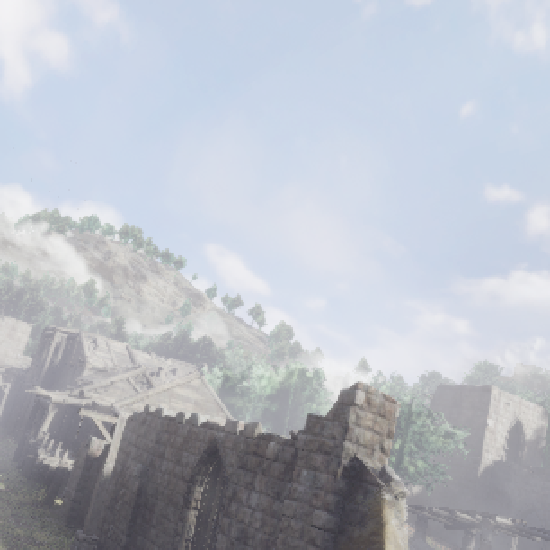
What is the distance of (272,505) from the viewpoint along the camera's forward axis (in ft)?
43.4

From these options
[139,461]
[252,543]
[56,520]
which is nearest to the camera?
[252,543]

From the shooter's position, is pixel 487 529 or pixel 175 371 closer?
pixel 487 529

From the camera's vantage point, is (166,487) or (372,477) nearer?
(372,477)

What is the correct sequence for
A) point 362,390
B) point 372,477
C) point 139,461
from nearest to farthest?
1. point 372,477
2. point 362,390
3. point 139,461

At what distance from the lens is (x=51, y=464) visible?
25.3 m

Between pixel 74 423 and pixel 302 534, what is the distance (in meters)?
25.2

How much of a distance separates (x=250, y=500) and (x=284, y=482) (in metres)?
1.30

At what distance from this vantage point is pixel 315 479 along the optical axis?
12.1m

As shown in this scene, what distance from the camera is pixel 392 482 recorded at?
1129 centimetres

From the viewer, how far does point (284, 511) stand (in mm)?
12333

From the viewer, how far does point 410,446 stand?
34084 mm

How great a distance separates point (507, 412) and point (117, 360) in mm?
29296

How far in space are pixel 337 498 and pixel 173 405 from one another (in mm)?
20196

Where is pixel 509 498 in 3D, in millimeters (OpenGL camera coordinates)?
(13664, -13763, -37436)

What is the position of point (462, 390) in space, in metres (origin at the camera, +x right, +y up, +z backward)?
(12.06, -8.05, -41.49)

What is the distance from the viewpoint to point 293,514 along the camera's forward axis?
477 inches

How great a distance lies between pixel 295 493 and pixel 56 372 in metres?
44.3

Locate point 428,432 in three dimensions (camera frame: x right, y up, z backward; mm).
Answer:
(8261, -9073, -34284)

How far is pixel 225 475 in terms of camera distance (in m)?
15.0

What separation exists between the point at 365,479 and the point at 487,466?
1208 inches

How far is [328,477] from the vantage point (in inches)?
467

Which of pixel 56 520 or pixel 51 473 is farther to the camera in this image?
pixel 51 473
